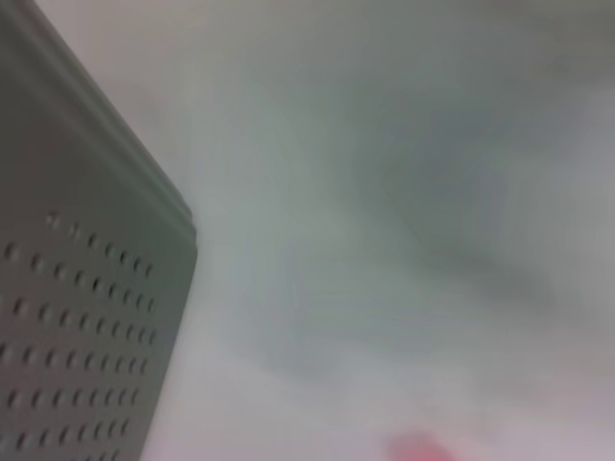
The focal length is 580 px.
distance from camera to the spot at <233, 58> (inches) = 11.1
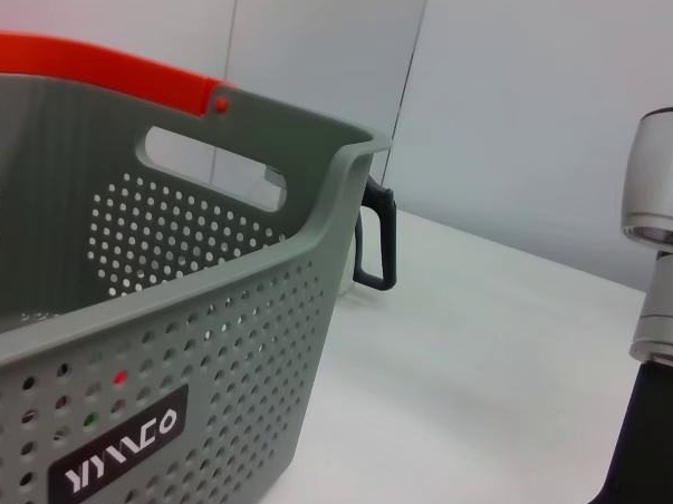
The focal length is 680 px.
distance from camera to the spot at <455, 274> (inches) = 30.0
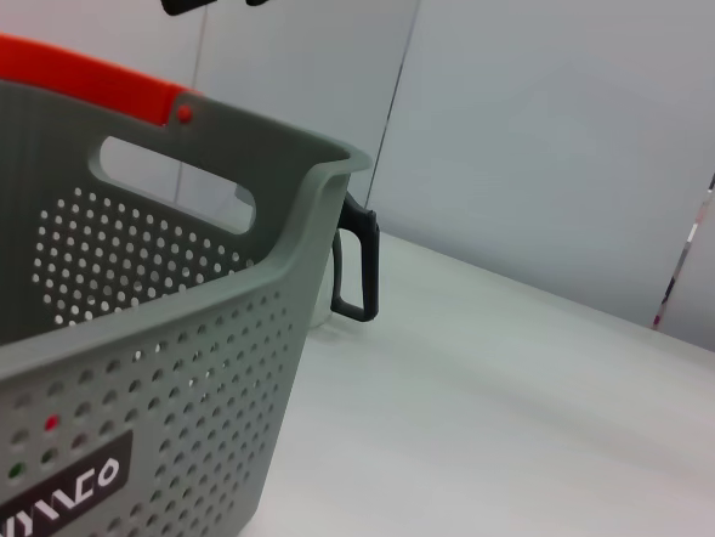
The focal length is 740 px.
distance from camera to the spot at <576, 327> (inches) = 31.4
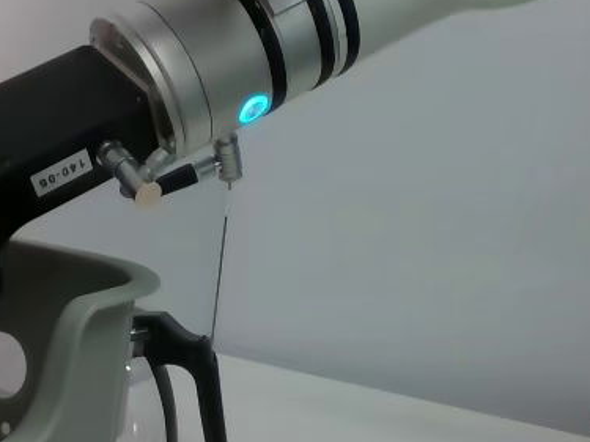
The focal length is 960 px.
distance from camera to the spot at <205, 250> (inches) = 37.8
